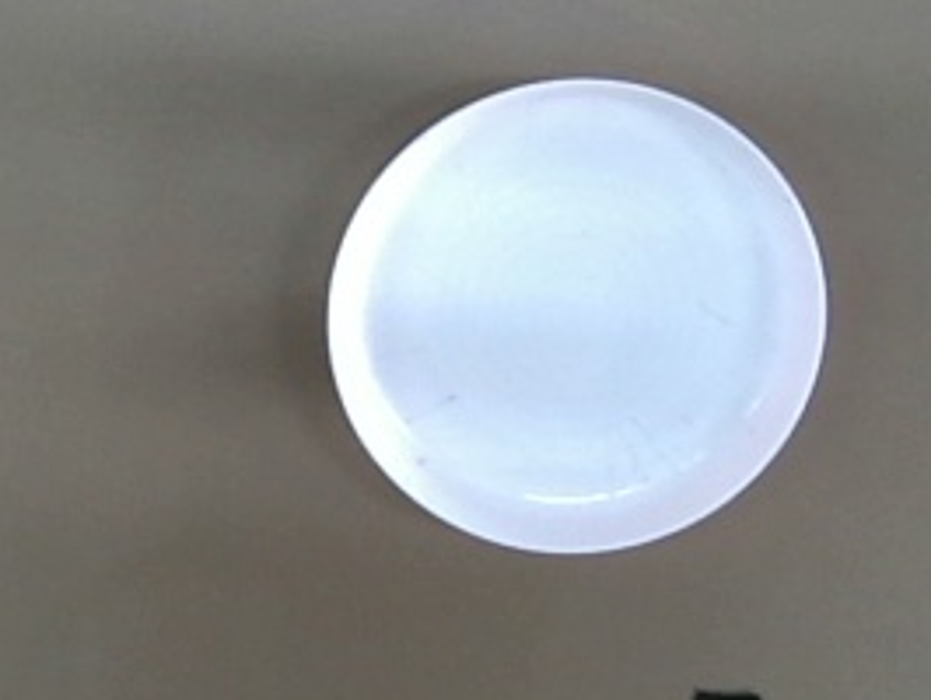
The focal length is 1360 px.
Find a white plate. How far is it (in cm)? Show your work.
Position in the image: (575, 278)
Edges: (330, 316), (824, 316)
Apparent span = 824 - 330 = 494 px
Real span: about 18.6 cm
Depth = focal length * real span / apparent span = 1360 * 18.6 / 494 = 51.2 cm
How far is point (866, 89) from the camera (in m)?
0.503
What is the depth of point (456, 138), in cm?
49.8
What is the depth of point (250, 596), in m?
0.555
